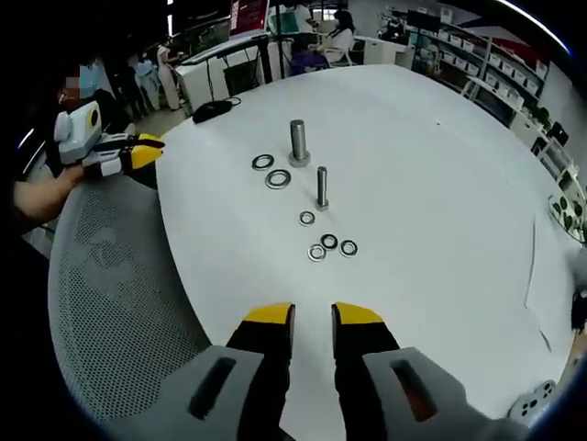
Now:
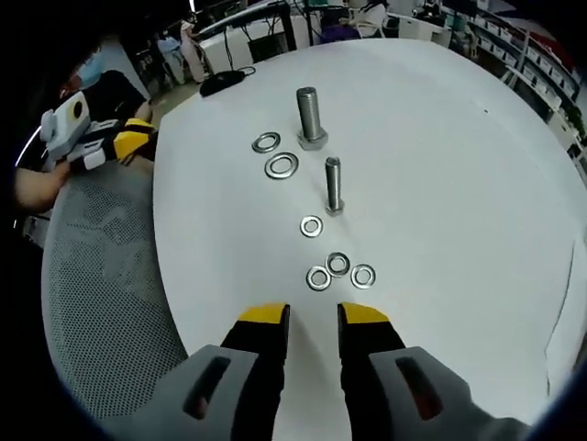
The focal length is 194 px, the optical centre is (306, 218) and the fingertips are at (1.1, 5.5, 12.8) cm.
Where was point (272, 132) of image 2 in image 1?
[267, 154]
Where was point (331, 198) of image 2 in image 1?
[320, 197]
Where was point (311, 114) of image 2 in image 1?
[299, 140]
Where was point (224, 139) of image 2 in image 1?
[224, 160]
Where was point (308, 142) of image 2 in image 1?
[297, 161]
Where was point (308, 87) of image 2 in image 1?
[297, 120]
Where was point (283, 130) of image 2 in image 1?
[276, 153]
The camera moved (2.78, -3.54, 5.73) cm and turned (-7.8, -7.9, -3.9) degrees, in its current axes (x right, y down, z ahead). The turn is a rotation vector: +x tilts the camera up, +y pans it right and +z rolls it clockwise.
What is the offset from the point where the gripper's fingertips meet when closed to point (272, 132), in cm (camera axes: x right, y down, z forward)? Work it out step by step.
Same point in image 1: (267, 154)
Lens distortion: small
With the camera's turn undone = (267, 154) rotated by (7.8, 7.9, 3.9) degrees = (298, 123)
Parallax in x = 298 - 272 = 26 px
Pixels from centre = 298 - 306 = -8 px
Depth = (focal length * move right - pixels from centre * move ahead) / parallax = (194 * 2.78 - (-8) * 5.73) / 26 = (539.32 - (-45.84)) / 26 = 585.16 / 26 = 22.5 cm
Right of the camera ≈ -4.2 cm
Down from the camera ≈ -10.8 cm
From the fingertips = (right, down, depth) - fingertips = (-4.2, -10.8, 22.5) - (1.1, 5.5, 12.8) = (-5.3, -16.3, 9.7) cm
Between the fingers? no
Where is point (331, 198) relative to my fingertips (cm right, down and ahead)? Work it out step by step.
Same point in image 1: (320, 197)
Lens distortion: small
With the camera's turn undone = (320, 197) rotated by (7.8, 7.9, 3.9) degrees = (350, 171)
Parallax in y = 171 - 198 = -27 px
Pixels from centre = 171 - 218 = -47 px
Depth = (focal length * move down - pixels from centre * move ahead) / parallax = (194 * (-3.54) - (-47) * 5.73) / (-27) = (-686.76 - (-269.31)) / (-27) = -417.45 / (-27) = 15.5 cm
Right of the camera = (x - centre x) * depth / focal length = (331 - 306) * 15.5 / 194 = 2.0 cm
Down from the camera = (y - centre y) * depth / focal length = (198 - 218) * 15.5 / 194 = -1.6 cm
From the fingertips = (right, down, depth) - fingertips = (2.0, -1.6, 15.5) - (1.1, 5.5, 12.8) = (0.9, -7.1, 2.7) cm
Between the fingers? no
